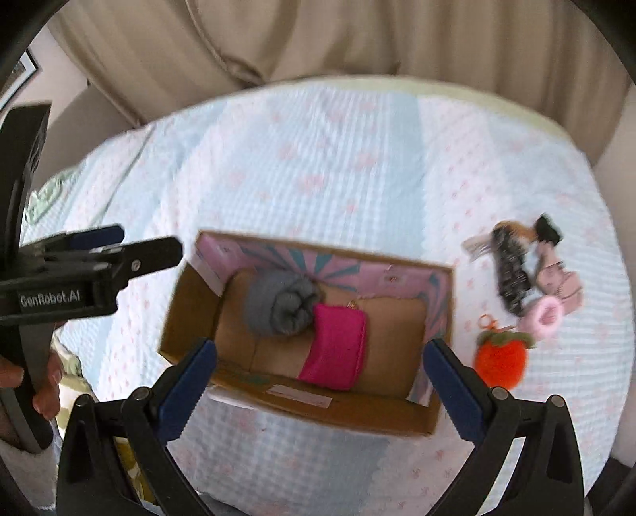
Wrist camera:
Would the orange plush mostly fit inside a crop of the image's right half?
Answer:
yes
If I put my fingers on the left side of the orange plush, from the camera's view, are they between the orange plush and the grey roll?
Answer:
yes
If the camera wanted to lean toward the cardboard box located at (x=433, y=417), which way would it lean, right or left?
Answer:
right
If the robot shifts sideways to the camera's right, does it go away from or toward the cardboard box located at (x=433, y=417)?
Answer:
toward
